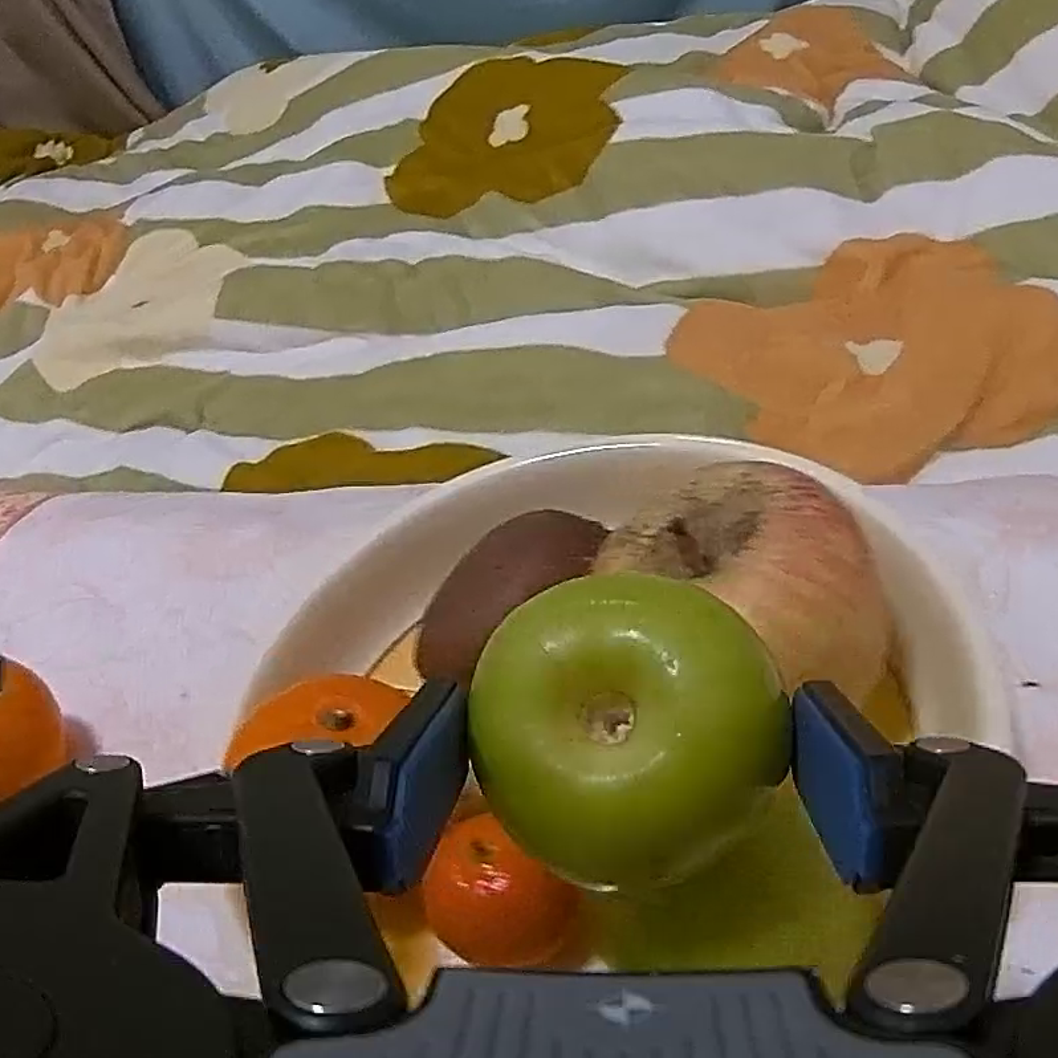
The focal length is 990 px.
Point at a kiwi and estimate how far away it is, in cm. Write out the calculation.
Pixel: (537, 550)
Opposite edges: (418, 662), (577, 515)
Span in pixels = √((577 − 418)² + (662 − 515)²) = 217 px
True span ≈ 5.9 cm
Depth = focal length × true span ÷ span in pixels = 990 × 5.9 ÷ 217 = 26.9 cm
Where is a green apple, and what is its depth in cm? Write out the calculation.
Pixel: (625, 705)
Opposite edges: (556, 585), (699, 869)
Span in pixels = √((699 − 556)² + (869 − 585)²) = 318 px
True span ≈ 4.5 cm
Depth = focal length × true span ÷ span in pixels = 990 × 4.5 ÷ 318 = 14.0 cm
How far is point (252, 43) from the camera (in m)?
1.472
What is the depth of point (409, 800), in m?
0.105
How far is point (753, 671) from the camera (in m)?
0.132
